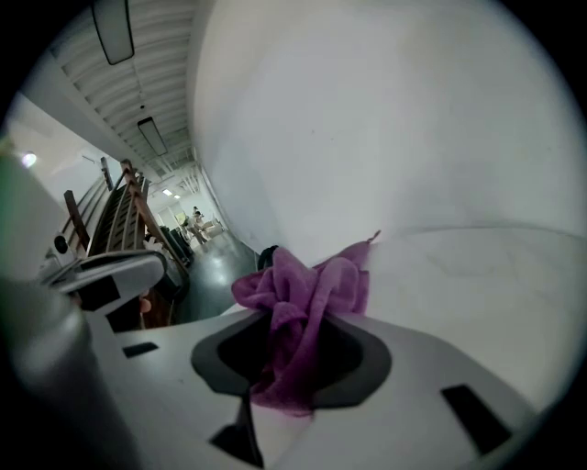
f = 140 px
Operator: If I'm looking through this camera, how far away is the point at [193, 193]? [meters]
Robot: 3.39
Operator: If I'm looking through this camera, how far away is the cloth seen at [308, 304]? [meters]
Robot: 0.09
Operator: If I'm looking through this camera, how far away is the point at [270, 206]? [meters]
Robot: 0.79
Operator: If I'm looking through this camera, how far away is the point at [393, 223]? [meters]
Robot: 0.30
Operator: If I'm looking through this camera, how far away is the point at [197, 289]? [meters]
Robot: 1.69
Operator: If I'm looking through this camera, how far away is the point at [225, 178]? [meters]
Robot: 1.27
